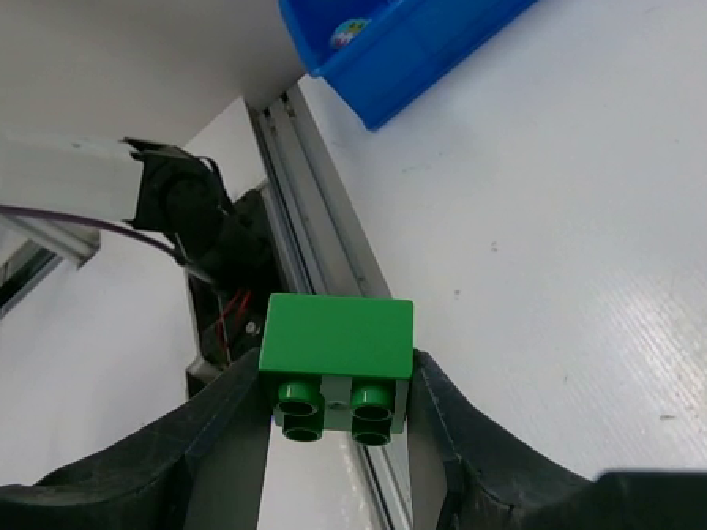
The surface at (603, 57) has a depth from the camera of 18.0 inches.
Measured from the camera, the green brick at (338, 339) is 5.1 inches away.
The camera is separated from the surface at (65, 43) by 27.4 inches.
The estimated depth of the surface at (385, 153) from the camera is 22.0 inches.
